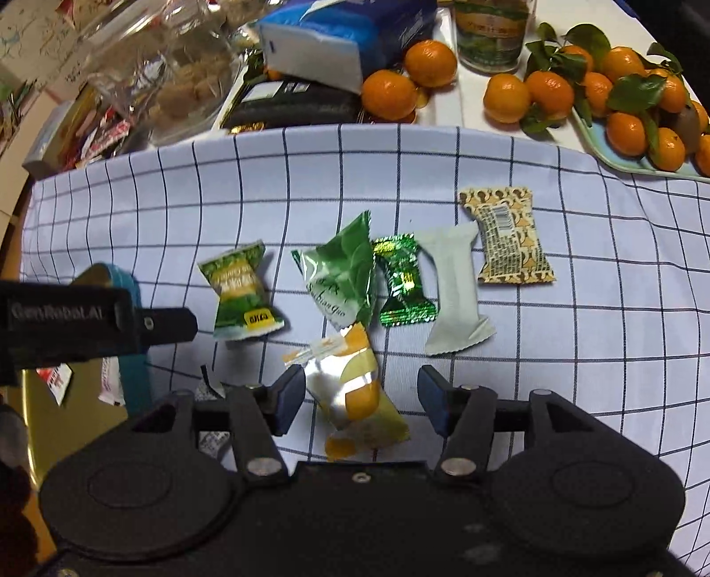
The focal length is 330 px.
Depth reading at pixel x=145, y=220 (inches)?
10.4
Depth check: which is nearer the camera, the green garlic-pea packet located at x=239, y=289 or pixel x=421, y=112?
green garlic-pea packet located at x=239, y=289
So how far away from us is pixel x=249, y=368 in this picture (inches)?
8.5
Quick one: depth of the yellow-silver packet located at x=355, y=394 (inches)?
7.2
How far away does pixel x=207, y=341 sit from the point where this was shot (inches)?
8.9
From this vantage point, how far off is the green-white packet located at x=341, y=275 (inches)?
7.5
